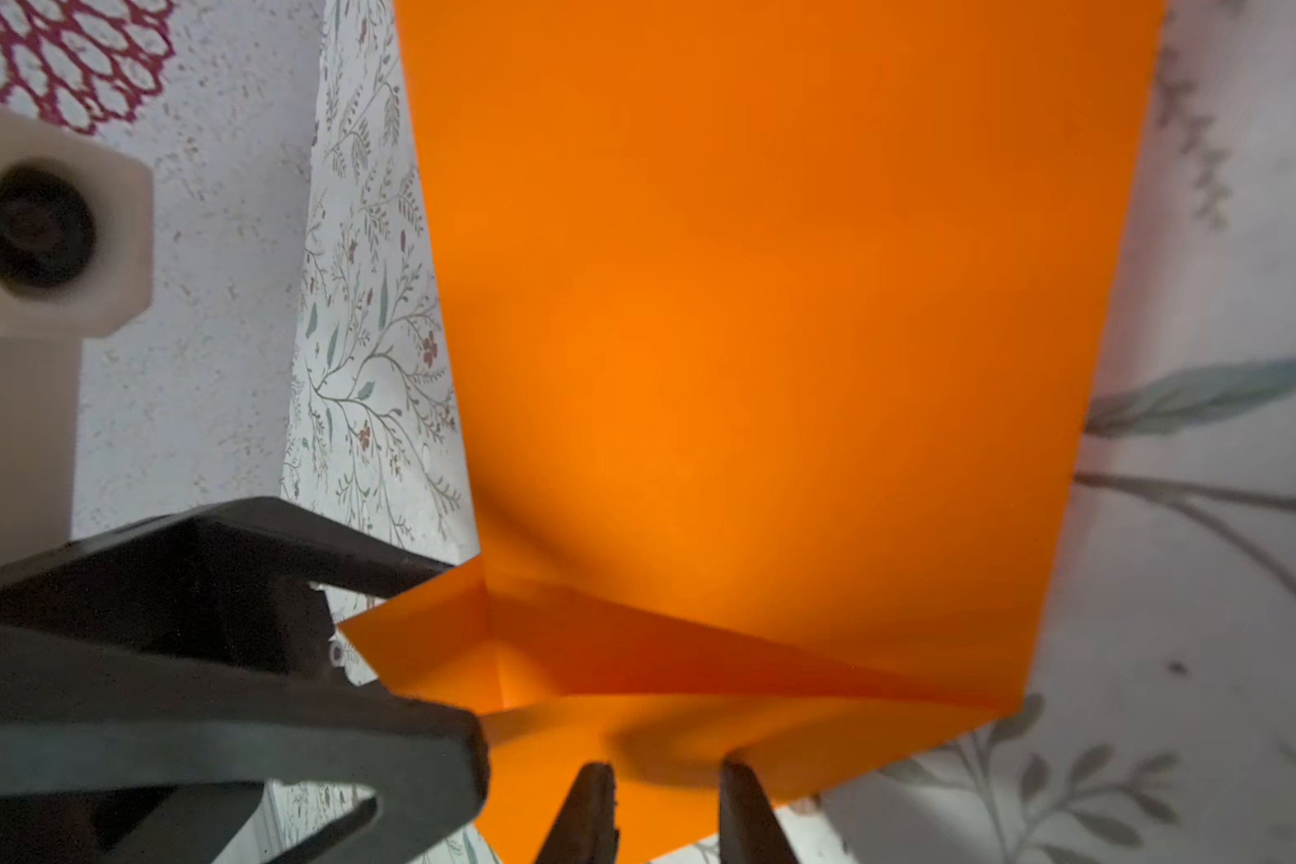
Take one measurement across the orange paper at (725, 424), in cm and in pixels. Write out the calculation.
Actual span ≈ 9.5 cm
Opposite edges: (459, 402), (1073, 455)
Span in the image = √((1073 - 459)² + (455 - 402)²) = 616 px
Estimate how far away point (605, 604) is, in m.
0.101
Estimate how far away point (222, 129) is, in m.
0.412
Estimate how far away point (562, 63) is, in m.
0.078
